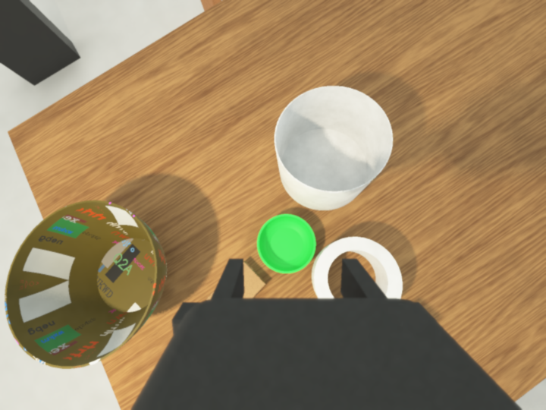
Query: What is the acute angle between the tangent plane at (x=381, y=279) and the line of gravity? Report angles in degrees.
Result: 0°.
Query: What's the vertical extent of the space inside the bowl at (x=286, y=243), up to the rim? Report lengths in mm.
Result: 22 millimetres.
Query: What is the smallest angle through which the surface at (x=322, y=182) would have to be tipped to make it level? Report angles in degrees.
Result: 0°.
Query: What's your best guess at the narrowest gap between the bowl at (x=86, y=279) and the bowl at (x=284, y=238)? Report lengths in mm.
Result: 126 millimetres.
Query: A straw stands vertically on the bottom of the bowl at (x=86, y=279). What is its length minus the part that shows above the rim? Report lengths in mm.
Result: 94 millimetres.
